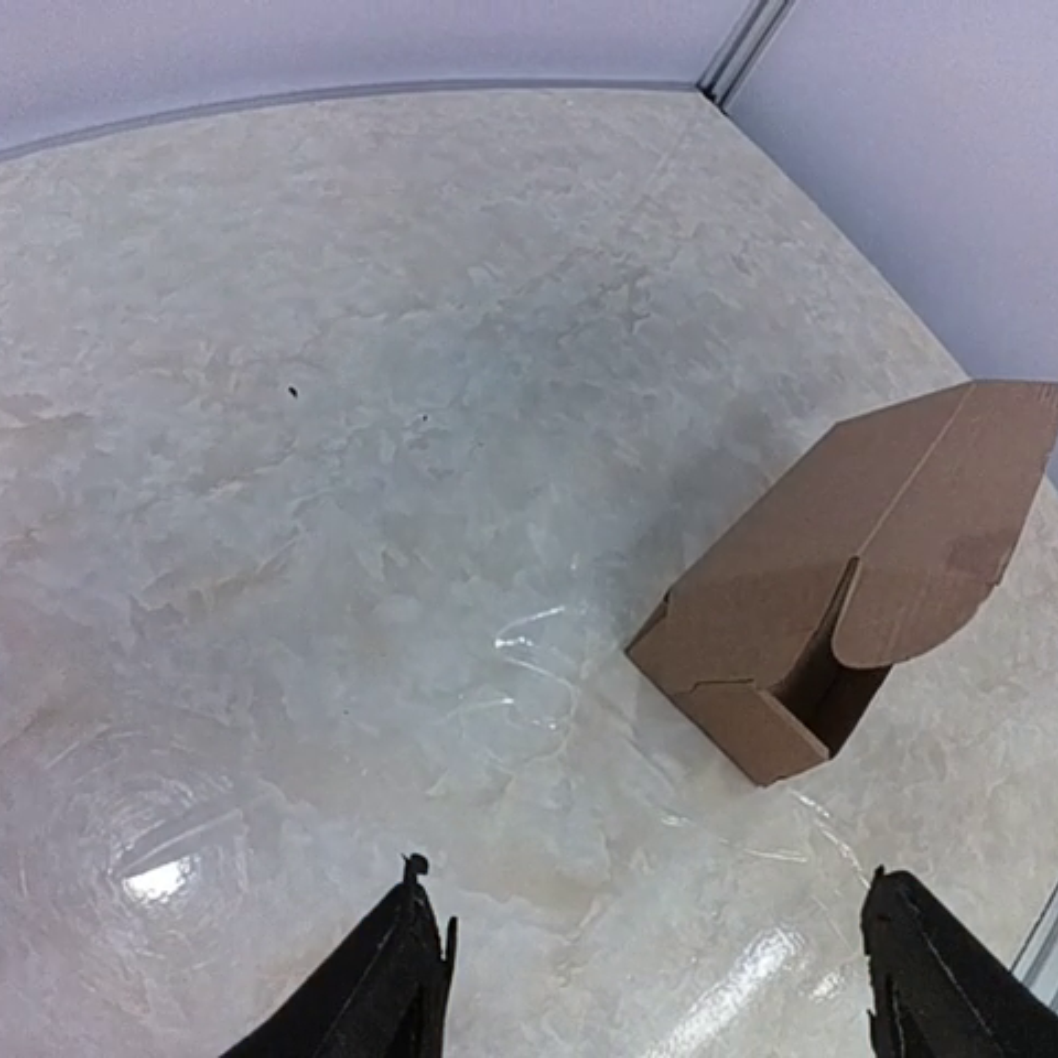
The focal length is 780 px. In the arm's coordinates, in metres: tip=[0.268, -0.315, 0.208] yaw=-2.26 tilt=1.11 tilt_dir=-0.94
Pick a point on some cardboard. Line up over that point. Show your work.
Cardboard: pixel (873, 549)
Spot straight below the gripper: (408, 957)
Error right in the picture ≈ 0.119 m
Error up in the picture ≈ 0.128 m
Picture right, in the arm's axes = (cos(yaw), sin(yaw)) = (cos(-2.26), sin(-2.26)) = (-0.636, -0.772)
Picture up, in the arm's axes = (-sin(yaw), cos(yaw)) = (0.772, -0.636)
Move = error right × picture right + error up × picture up = 0.119 × (-0.636, -0.772) + 0.128 × (0.772, -0.636) = (0.023, -0.173) m
Goal = tip + move = (0.268, -0.315) + (0.023, -0.173) = (0.291, -0.488) m
Length of the move = √(0.023² + (-0.173)²) = 0.175 m
Lined up before the move (within 0.02 m)? 0.175 ≥ 0.02, so no
